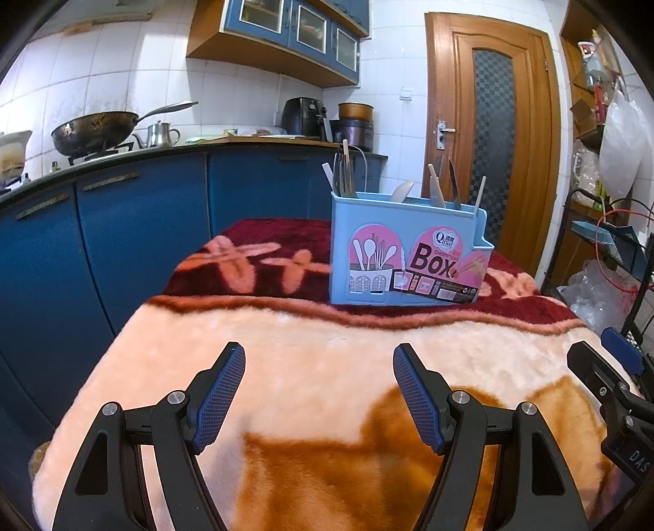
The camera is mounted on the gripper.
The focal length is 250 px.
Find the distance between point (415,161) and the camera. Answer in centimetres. Approximately 139.9 centimetres.
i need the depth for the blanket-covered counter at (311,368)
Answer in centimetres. Approximately 17.7 centimetres.
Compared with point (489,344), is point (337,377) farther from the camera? Nope.
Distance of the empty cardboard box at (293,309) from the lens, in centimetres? Not visible.
